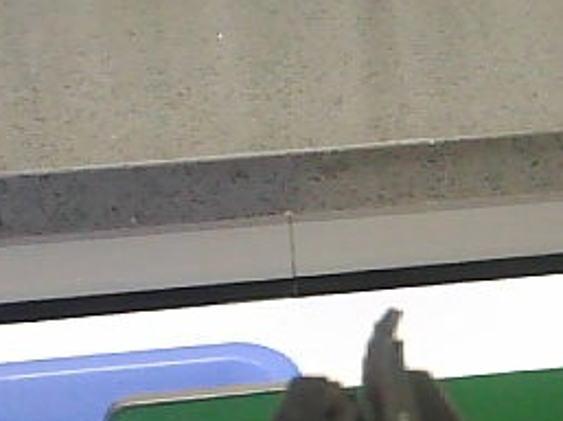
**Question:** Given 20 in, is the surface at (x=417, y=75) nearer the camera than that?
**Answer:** Nope.

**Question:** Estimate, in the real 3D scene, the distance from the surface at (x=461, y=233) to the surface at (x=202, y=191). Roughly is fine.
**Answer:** That's roughly 6 in.

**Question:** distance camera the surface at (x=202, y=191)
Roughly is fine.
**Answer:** Looks like 23 in.

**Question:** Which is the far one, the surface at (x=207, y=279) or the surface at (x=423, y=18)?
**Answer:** It would be the surface at (x=423, y=18).

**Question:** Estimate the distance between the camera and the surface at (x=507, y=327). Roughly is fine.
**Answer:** Depth: 23 in.

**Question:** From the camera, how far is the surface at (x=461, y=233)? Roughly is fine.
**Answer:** Its depth is about 24 in.

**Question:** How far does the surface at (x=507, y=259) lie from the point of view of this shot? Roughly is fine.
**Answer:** It's roughly 25 in from the lens.

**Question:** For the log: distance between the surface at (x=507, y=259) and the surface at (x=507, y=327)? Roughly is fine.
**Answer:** ~2 in

